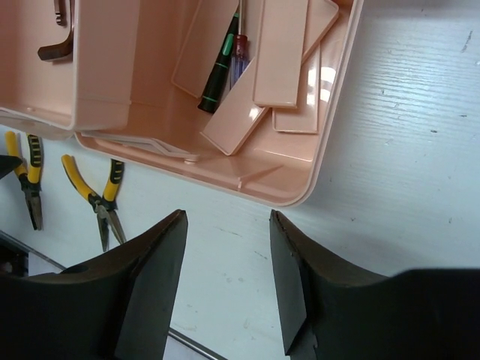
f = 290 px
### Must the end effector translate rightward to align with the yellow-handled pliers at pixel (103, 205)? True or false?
false

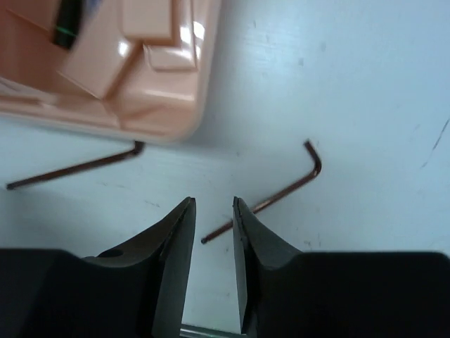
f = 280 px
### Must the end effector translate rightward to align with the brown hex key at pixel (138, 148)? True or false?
false

